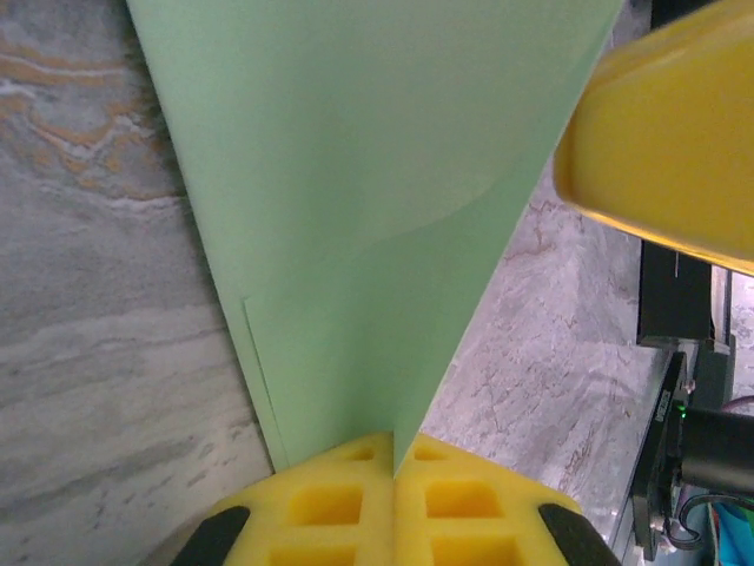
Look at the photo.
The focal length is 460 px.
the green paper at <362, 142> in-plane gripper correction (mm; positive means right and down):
[-4, -61]
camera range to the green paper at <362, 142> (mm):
69
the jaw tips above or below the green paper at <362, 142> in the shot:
below
